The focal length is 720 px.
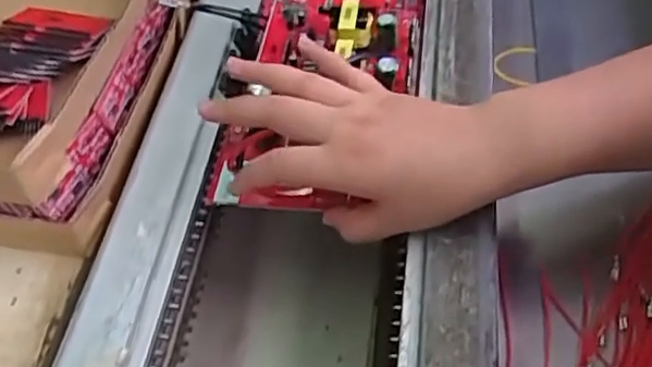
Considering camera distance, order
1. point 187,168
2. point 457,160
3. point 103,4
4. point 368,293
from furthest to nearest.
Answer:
point 103,4 → point 368,293 → point 187,168 → point 457,160

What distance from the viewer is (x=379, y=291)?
512 millimetres

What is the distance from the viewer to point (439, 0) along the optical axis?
0.53 meters

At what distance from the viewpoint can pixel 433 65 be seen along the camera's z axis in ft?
1.63

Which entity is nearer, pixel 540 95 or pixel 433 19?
pixel 540 95

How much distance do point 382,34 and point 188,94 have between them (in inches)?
5.94

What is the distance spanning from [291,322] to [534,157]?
0.714ft

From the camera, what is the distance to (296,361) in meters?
0.50

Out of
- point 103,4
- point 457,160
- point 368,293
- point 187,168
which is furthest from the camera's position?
point 103,4

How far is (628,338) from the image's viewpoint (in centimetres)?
42.2

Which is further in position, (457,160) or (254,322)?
(254,322)

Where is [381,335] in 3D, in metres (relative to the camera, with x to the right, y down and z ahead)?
(0.038, 0.103, 0.488)

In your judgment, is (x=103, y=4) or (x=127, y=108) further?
(x=103, y=4)

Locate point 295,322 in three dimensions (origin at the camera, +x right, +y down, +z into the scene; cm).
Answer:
(-2.2, 9.9, 51.6)

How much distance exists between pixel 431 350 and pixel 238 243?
21.6 cm

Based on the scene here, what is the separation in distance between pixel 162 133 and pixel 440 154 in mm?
214

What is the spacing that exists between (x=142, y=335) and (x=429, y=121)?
19.7 cm

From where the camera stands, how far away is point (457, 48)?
0.50 metres

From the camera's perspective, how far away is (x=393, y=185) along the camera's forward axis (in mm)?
397

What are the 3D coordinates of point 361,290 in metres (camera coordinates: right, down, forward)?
(0.026, 0.077, 0.519)

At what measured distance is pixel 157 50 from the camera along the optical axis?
542 millimetres

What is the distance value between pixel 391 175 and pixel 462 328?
89 millimetres

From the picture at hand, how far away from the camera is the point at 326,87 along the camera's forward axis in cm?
41.8
